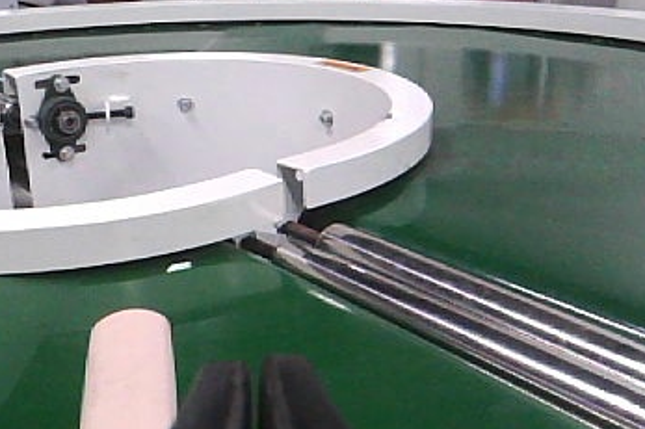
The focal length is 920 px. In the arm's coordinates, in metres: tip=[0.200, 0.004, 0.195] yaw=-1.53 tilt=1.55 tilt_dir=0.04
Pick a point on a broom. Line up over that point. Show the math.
Broom: at (127, 403)
Going straight down, the gripper lands: below the image
Offset right in the image ≈ -0.050 m
Offset up in the image ≈ 0.204 m
Image right, in the arm's axes = (cos(yaw), sin(yaw)) = (cos(-1.53), sin(-1.53)) = (0.041, -0.999)
Image up, in the arm's axes = (-sin(yaw), cos(yaw)) = (0.999, 0.041)
Move = offset right × image right + offset up × image up = -0.050 × (0.041, -0.999) + 0.204 × (0.999, 0.041) = (0.202, 0.058) m
Target = tip + move = (0.200, 0.004) + (0.202, 0.058) = (0.402, 0.062) m
Length of the move = √(0.202² + 0.058²) = 0.210 m
Lined up before moving (within 0.02 m)? 0.210 ≥ 0.02, so no
